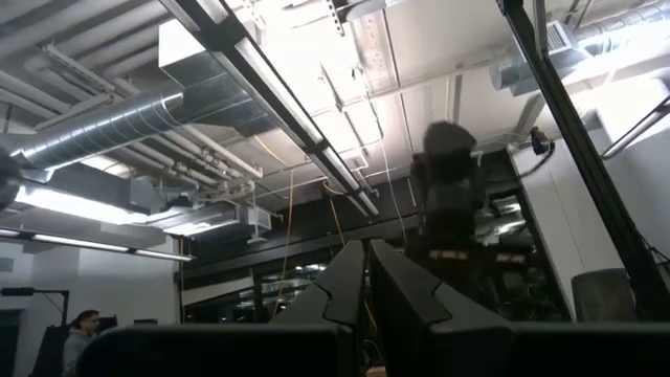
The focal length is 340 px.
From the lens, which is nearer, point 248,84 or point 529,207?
point 248,84

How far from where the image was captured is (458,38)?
8.521 feet

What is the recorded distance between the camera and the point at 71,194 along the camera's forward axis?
3.101m

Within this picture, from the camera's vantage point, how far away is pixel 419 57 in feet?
8.910

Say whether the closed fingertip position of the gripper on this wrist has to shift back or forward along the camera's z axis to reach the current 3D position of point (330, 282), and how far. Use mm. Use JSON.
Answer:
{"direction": "back", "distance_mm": 35}

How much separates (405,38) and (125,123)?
83.93 inches

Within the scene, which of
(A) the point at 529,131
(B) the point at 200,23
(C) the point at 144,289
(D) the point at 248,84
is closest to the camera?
(B) the point at 200,23

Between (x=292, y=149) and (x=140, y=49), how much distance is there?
69.24 inches

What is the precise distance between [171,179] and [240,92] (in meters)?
2.075

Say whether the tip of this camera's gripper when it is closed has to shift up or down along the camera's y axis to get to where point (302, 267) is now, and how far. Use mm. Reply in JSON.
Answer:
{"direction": "down", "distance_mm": 1034}

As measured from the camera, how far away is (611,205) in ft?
2.240

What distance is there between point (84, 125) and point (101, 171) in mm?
1119

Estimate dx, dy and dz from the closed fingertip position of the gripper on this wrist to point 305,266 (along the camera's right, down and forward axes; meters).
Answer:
(-0.454, 1.018, 4.600)

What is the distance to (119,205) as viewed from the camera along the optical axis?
3.439 m

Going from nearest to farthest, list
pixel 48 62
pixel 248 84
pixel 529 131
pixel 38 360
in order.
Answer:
pixel 248 84
pixel 48 62
pixel 38 360
pixel 529 131

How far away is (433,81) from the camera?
2.964 metres

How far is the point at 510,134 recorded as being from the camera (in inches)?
155.35

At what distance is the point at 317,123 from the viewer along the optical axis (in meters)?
3.255

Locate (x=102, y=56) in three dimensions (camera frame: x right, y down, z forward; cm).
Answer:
(-160.0, -92.4, 228.2)

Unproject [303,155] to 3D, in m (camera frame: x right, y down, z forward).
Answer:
(-0.390, -0.414, 3.885)

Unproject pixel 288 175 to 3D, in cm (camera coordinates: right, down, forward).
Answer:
(-60.7, -20.3, 423.0)

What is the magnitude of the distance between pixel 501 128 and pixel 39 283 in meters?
5.551

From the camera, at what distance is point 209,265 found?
5118 millimetres

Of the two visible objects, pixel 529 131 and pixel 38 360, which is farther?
pixel 529 131

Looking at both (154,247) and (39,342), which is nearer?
(39,342)

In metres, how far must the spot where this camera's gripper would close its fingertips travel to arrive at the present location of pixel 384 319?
0.028

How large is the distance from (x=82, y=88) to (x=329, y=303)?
320.9 centimetres
